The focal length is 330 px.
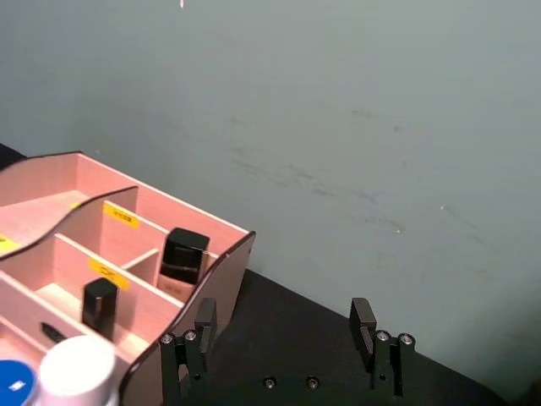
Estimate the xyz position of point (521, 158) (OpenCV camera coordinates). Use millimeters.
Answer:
(294, -52, 384)

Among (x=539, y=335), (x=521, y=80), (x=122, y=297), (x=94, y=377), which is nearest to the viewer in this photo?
(x=94, y=377)

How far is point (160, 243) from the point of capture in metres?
0.35

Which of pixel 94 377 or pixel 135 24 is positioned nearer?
pixel 94 377

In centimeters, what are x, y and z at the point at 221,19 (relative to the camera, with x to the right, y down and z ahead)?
(-6.8, -26.4, 47.6)

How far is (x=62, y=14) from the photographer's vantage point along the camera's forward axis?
1.907 ft

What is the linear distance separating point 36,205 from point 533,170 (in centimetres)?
59.2

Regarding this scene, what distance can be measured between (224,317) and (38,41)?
0.62m

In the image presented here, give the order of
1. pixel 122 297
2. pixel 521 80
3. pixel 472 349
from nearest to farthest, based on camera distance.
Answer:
pixel 122 297
pixel 521 80
pixel 472 349

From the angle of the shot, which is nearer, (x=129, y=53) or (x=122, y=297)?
(x=122, y=297)

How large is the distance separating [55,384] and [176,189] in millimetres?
441

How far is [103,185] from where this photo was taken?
44.0cm

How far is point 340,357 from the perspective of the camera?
419 mm

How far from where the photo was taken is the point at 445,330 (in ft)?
1.53

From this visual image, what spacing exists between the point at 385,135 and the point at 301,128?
114 millimetres

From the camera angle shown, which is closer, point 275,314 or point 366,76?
point 366,76

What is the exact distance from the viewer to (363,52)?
0.42 metres

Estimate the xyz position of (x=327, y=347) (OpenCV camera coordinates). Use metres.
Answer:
(0.077, 0.187, 0.430)

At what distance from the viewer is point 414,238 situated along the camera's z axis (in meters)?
0.45

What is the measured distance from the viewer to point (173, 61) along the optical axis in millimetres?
522

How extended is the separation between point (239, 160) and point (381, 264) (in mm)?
264

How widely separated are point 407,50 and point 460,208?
0.21m

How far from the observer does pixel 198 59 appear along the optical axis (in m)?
0.51
